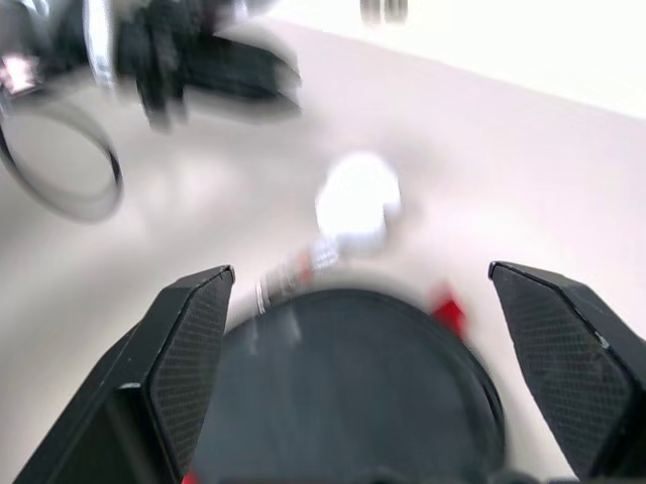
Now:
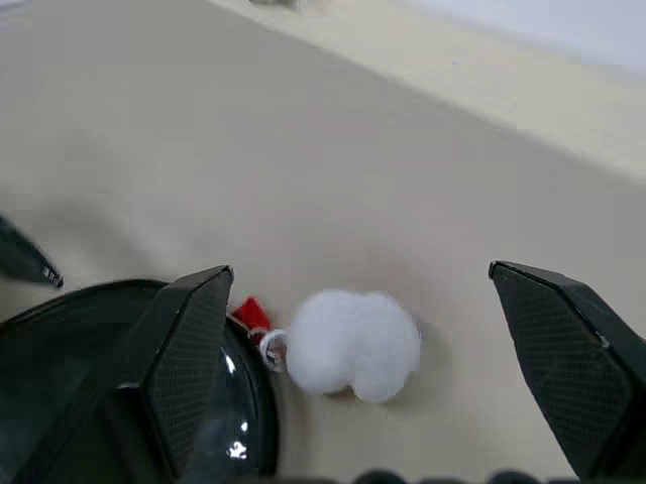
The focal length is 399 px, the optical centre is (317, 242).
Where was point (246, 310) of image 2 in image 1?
[449, 311]
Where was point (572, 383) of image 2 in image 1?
on the gripper
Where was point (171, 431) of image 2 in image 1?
on the gripper
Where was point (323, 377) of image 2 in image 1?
hidden
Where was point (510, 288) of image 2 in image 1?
on the gripper
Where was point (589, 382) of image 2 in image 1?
on the gripper
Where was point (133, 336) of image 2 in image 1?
on the gripper
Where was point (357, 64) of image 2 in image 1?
[489, 67]
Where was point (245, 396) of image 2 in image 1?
[469, 391]
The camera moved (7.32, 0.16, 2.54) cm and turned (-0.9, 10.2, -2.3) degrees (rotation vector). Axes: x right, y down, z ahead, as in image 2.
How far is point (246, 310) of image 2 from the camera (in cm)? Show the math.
In image 1: (449, 311)
Lens distortion: small
Corrected for the turn = (449, 311) rotated by (0.9, -10.2, 2.3) degrees = (371, 306)
Shift in x = 371 - 246 = 125 px
Pixels from centre = 371 - 317 = 54 px
Depth = (focal length * move right - pixels from centre * move ahead) / shift = (399 * 7.32 - 54 * 2.54) / 125 = (2920.68 - 137.16) / 125 = 2783.52 / 125 = 22.3 cm
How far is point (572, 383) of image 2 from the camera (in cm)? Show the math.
In image 1: it moves with the camera, so can't triangulate
Estimated depth ≈ 7.2 cm
